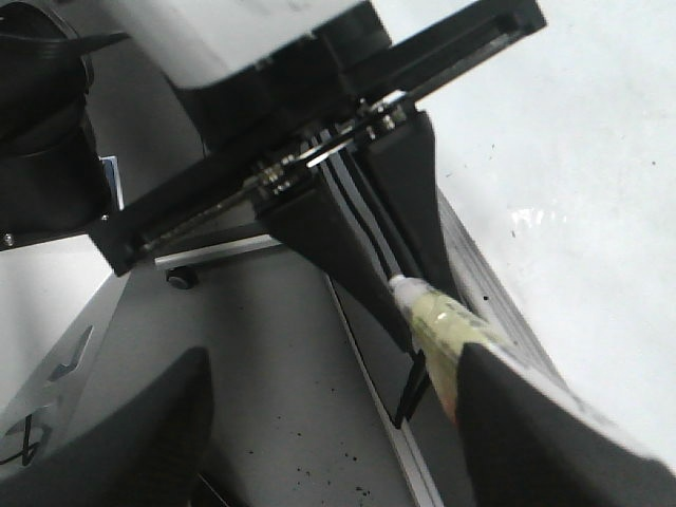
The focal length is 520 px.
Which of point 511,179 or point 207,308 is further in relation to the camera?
point 207,308

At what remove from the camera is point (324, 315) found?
45.86 inches

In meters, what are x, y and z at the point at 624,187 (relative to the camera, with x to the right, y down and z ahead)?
(0.141, -0.027, 0.260)

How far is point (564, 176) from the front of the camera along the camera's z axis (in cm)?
28.2

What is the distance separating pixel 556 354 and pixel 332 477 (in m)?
0.869

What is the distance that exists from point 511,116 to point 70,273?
1.069 ft

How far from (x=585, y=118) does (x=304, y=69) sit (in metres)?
0.200

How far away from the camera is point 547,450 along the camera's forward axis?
7.2 centimetres

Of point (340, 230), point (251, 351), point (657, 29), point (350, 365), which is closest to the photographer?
point (340, 230)

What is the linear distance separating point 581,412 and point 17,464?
407 millimetres

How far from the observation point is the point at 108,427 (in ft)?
0.260

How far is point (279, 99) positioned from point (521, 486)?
0.368 feet

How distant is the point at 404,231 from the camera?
0.561 feet

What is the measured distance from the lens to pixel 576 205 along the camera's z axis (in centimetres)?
27.3

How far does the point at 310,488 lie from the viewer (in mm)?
1036

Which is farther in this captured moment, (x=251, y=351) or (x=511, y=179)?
(x=251, y=351)

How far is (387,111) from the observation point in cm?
16.3

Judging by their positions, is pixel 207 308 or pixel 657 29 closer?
pixel 657 29

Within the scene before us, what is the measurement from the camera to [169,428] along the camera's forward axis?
0.083 metres

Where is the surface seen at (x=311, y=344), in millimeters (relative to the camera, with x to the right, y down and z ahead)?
(-69, 229, 1153)

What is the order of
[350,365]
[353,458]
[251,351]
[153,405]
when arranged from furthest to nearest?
[251,351] > [350,365] > [353,458] > [153,405]

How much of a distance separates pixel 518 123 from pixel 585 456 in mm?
269

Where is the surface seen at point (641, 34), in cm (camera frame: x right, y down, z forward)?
(16.0, -11.1, 27.8)
